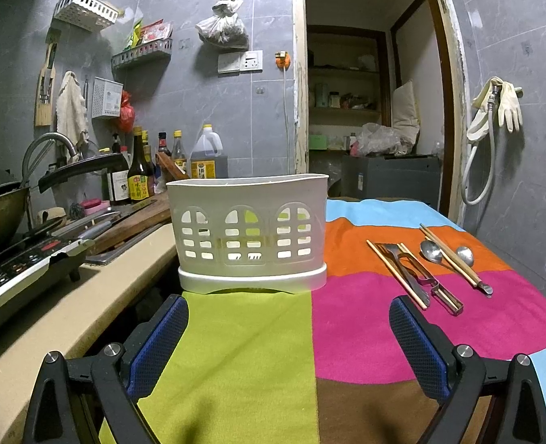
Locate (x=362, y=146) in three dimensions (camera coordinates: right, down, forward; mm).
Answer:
(509, -438, 1315)

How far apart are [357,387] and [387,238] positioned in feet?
1.043

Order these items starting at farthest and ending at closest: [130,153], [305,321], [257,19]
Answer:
[130,153] > [257,19] > [305,321]

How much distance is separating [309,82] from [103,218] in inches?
76.45

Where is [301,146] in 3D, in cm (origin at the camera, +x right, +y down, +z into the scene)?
(10.4, -27.8, 87.6)

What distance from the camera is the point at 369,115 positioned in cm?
195.7

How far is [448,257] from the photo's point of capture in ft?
1.017

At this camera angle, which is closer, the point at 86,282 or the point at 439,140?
the point at 86,282

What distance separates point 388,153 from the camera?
1266 millimetres

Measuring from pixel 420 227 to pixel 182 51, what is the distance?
1.029 metres

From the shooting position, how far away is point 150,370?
0.068m

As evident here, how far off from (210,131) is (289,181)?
2.233 ft

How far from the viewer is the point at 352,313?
22.5cm

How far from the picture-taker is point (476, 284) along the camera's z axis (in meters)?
0.228

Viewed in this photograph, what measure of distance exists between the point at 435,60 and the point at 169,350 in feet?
5.690

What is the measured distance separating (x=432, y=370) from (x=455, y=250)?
0.391 meters

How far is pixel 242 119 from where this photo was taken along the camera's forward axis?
0.852 metres

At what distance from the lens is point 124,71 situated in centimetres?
79.5

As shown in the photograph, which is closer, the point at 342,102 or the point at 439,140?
the point at 439,140

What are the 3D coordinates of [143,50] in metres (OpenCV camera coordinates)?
(-0.509, -0.659, 0.685)

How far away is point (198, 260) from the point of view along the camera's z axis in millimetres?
271

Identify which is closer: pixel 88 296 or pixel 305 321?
pixel 305 321

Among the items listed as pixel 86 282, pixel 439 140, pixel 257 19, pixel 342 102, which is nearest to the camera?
pixel 86 282
